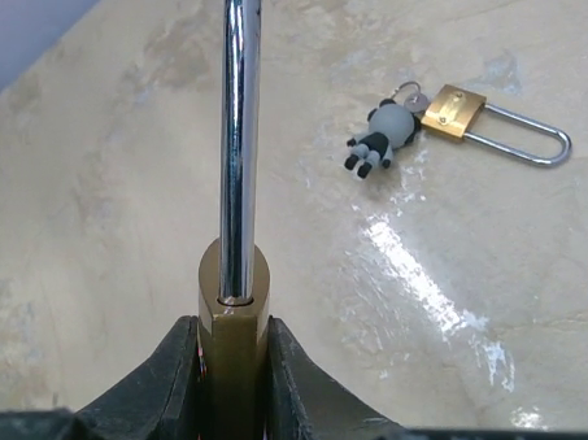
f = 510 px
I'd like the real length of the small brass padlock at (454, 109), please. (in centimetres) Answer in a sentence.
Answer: I'd say 8.0 cm.
